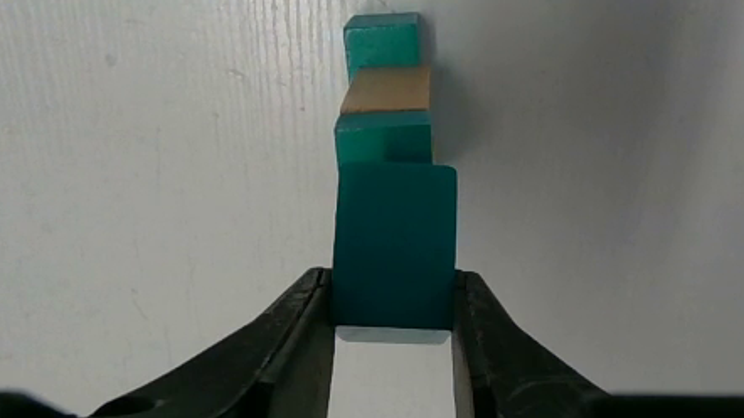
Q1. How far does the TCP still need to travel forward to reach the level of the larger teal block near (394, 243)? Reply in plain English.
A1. Estimated 0.5 cm.

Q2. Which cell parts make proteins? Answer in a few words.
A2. The ribosomes

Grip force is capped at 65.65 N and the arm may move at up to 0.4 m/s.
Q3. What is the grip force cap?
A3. The grip force is capped at 65.65 N.

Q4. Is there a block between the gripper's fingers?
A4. Yes, there is a block between the fingers.

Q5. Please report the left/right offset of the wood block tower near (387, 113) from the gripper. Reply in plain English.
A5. 0.3 cm left, approximately.

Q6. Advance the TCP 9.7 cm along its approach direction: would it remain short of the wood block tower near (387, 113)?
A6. Nope.

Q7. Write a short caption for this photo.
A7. A dark gripper has a teal block between its fingers, beside other teal and tan blocks over a pale surface.

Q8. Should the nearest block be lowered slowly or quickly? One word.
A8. Slowly

